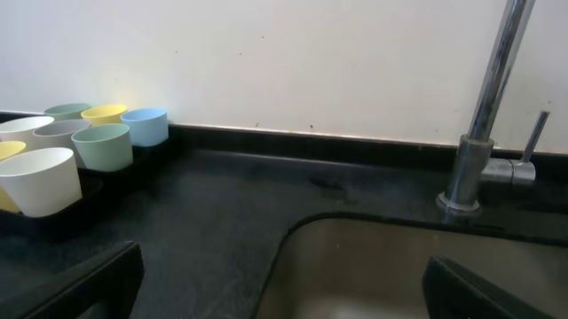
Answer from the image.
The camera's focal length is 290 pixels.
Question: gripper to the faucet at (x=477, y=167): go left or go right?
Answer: Right.

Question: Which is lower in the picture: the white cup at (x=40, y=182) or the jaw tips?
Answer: The jaw tips.

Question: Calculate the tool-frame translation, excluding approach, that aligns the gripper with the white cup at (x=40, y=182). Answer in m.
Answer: Left: 0.276 m, down: 0.100 m.

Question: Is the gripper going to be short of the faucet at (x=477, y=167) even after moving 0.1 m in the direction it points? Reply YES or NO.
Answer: YES.

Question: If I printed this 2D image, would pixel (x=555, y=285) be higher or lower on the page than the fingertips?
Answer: Lower.

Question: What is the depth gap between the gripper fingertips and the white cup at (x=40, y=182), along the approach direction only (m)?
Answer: Around 0.196 m.

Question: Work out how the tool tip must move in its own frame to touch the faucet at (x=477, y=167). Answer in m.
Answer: Right: 0.234 m, down: 0.100 m, forward: 0.239 m.

